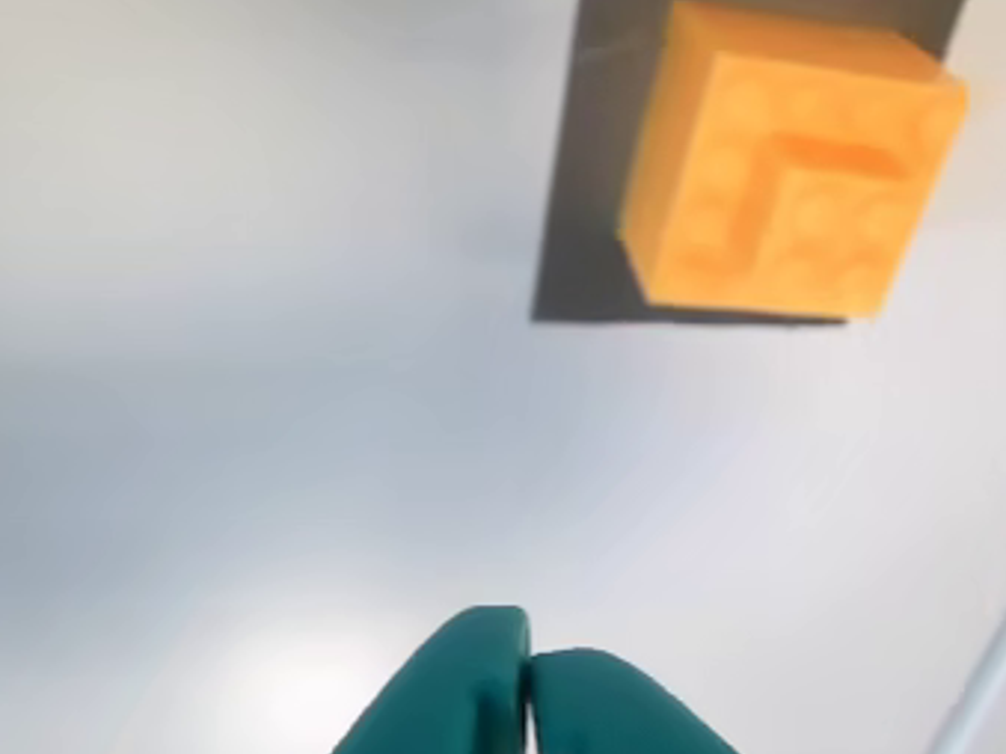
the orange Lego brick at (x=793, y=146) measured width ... 35mm
